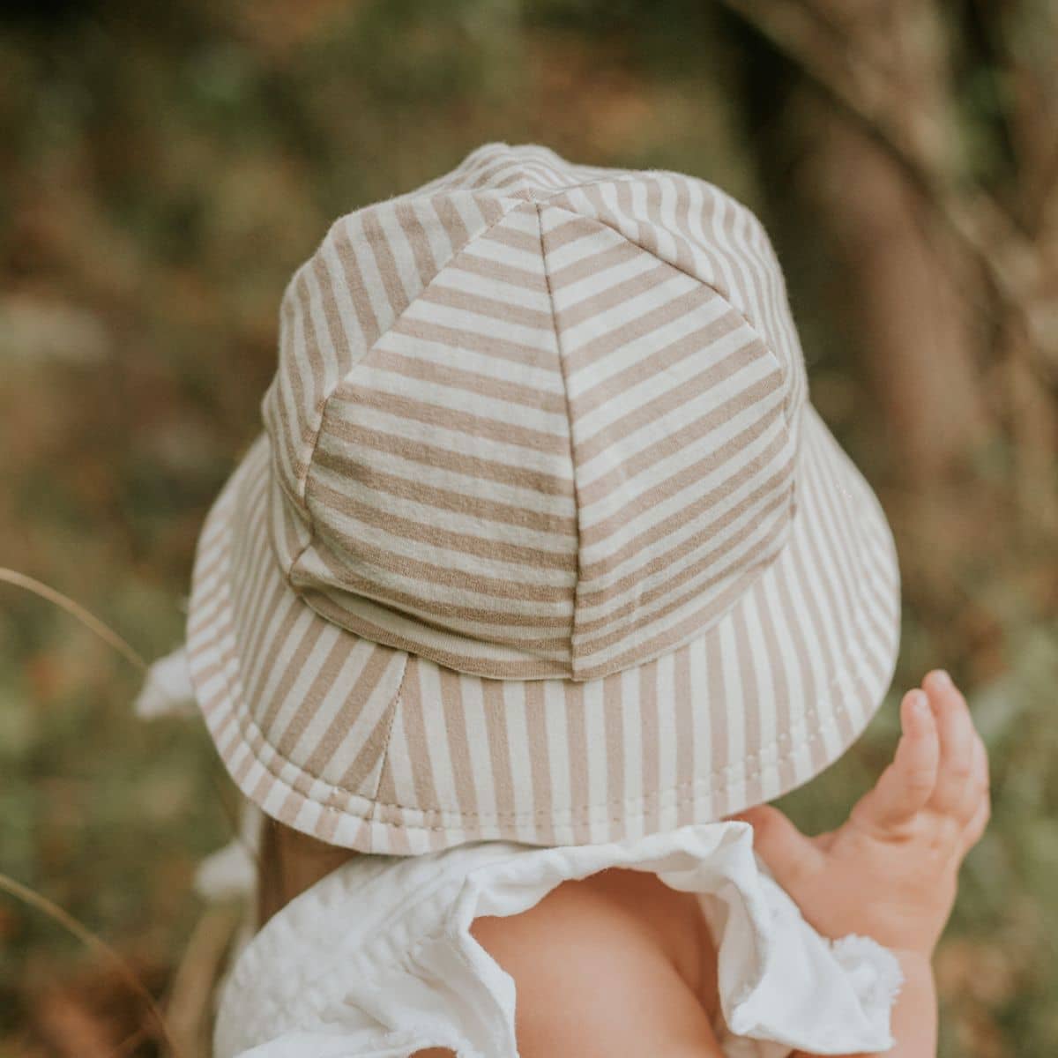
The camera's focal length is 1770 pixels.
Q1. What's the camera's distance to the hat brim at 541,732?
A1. 0.520 m.

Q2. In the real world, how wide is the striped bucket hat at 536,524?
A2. 0.218 m.

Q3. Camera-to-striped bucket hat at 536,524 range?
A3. 0.497 m.

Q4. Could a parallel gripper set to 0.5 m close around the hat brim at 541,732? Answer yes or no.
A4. Yes.

